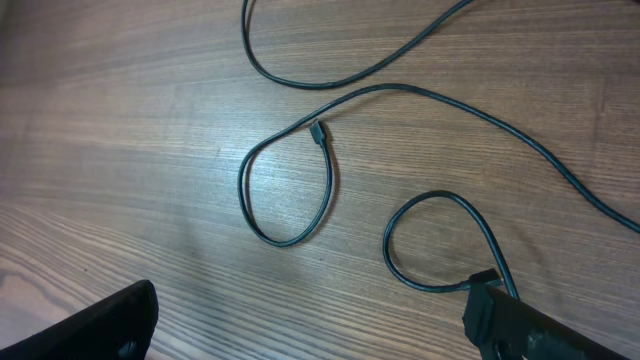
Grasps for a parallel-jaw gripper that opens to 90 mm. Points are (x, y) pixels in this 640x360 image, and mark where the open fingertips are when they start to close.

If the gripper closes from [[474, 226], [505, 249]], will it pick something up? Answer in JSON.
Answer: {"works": false, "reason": "too_narrow"}

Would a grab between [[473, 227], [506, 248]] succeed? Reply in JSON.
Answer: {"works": false, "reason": "finger_hits_object"}

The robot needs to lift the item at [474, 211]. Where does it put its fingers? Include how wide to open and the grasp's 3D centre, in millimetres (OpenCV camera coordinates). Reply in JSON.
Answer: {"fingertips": [[472, 244], [507, 231]], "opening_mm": 29, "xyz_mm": [144, 49, 269]}

